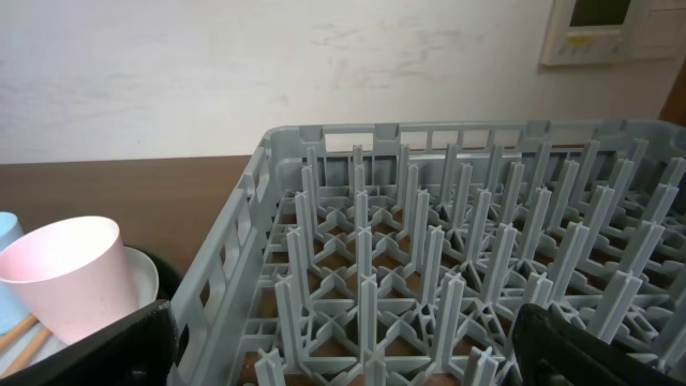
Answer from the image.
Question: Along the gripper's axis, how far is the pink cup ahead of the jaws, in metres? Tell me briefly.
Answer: I'd say 0.115 m.

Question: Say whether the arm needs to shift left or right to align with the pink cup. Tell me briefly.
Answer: Left, that's it.

